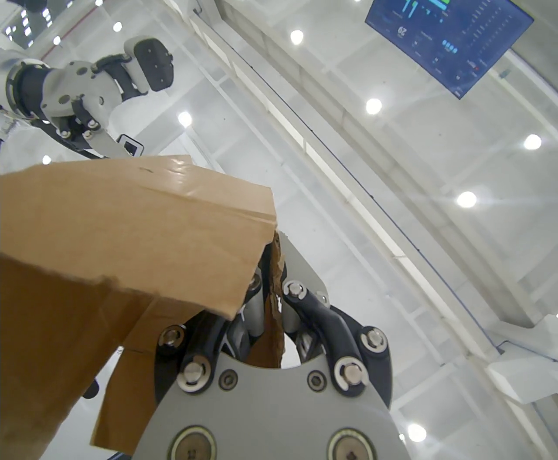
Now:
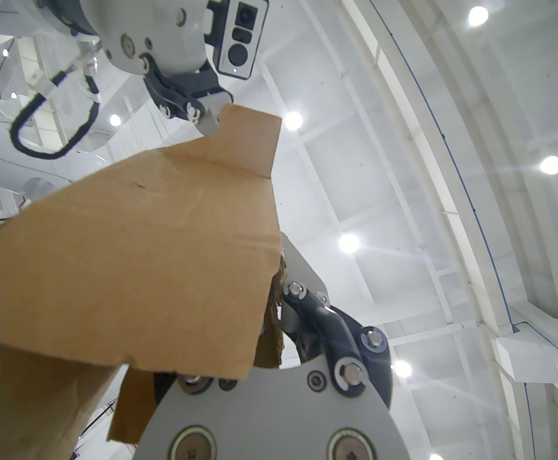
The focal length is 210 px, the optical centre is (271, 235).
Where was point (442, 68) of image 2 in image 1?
[356, 148]
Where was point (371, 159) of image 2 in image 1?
[321, 224]
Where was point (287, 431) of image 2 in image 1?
on the gripper
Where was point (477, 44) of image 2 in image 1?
[377, 126]
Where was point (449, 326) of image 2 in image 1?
[443, 368]
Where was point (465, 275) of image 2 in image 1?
[436, 311]
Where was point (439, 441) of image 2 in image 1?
out of view
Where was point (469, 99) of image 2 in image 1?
[383, 166]
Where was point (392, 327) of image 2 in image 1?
hidden
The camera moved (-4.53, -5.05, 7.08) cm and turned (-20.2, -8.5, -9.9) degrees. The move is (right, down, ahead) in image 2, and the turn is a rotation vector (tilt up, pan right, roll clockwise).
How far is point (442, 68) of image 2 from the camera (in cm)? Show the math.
Same point in image 1: (356, 148)
Lens distortion: too large to triangulate
Depth ~ 338.3 cm
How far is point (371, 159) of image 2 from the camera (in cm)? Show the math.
Same point in image 1: (321, 224)
Lens distortion: small
Corrected for the turn = (321, 224) rotated by (20.2, 8.5, 9.9) degrees = (369, 156)
Parallax in y = 156 - 159 = -3 px, too small to triangulate
Depth ~ 441.9 cm
